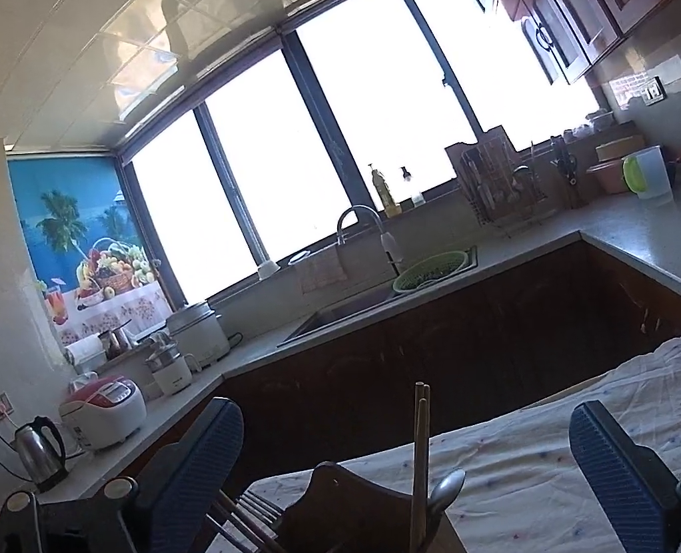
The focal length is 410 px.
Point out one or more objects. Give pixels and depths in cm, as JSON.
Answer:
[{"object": "metal spoon", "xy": [448, 486], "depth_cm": 21.8}]

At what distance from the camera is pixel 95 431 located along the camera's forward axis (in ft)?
3.721

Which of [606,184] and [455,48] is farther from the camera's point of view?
[455,48]

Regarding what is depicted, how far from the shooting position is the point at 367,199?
2.017m

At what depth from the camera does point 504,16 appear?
4.680ft

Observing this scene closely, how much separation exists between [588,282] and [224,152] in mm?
1968

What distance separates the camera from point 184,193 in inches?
92.47

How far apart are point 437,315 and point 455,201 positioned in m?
0.636

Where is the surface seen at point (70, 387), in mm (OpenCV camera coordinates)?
(-1187, 458, 1452)

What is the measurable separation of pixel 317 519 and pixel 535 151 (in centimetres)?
168.4

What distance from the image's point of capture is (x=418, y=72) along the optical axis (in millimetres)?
1824

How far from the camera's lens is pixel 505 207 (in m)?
1.475

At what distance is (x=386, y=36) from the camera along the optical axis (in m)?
1.829

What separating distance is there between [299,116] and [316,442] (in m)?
1.590

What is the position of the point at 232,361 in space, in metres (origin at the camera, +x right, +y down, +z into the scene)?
(-0.480, 0.364, 1.729)

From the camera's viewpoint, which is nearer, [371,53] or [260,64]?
[371,53]

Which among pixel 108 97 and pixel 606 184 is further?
pixel 108 97

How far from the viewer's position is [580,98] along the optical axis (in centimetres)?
155.3
